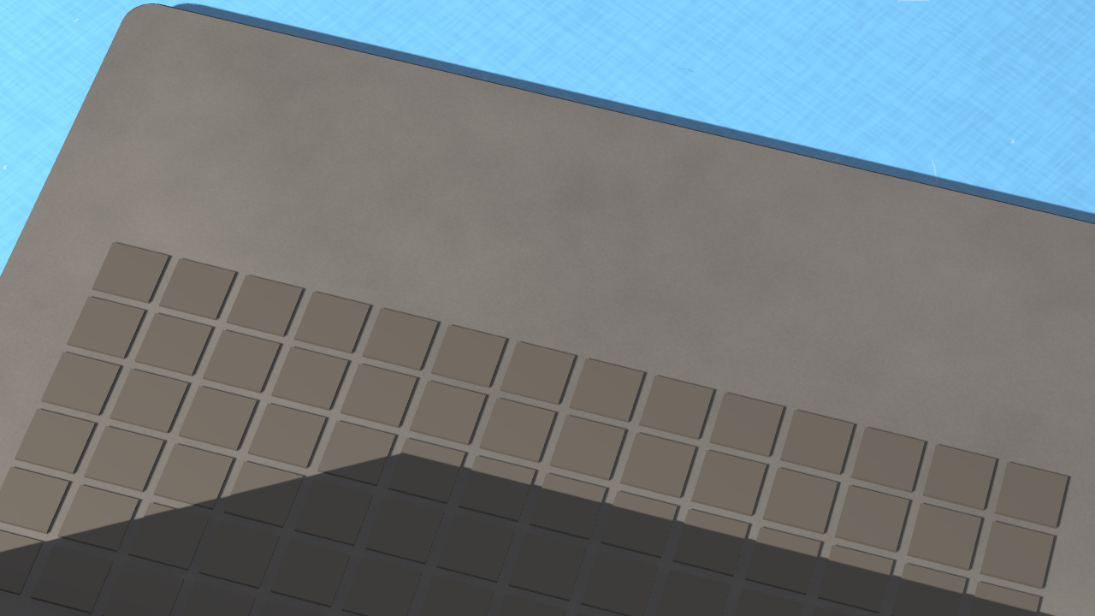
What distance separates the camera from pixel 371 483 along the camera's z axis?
873 millimetres

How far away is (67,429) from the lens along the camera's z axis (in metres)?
0.880

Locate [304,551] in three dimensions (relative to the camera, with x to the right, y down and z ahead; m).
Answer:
(-0.062, 0.062, 0.860)

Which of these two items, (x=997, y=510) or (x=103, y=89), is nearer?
(x=997, y=510)

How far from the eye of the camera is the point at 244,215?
36.37 inches

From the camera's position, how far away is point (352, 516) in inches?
34.10

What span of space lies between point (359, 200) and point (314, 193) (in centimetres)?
1.3

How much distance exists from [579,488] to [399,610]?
2.31 inches

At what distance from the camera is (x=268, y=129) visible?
0.942 meters

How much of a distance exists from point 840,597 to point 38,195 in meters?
0.249

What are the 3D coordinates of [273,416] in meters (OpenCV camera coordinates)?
(-0.072, 0.028, 0.884)

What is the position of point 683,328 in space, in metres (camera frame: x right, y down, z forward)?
(0.036, 0.006, 0.905)

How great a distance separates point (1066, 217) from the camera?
93.0 cm

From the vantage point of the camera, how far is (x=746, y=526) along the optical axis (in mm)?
867

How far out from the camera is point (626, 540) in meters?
0.864

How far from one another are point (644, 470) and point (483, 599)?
0.057 meters

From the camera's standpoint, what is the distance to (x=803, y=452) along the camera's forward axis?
0.881 metres

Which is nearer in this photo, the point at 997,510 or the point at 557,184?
the point at 997,510

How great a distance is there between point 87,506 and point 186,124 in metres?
0.128

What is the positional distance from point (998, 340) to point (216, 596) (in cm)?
22.0
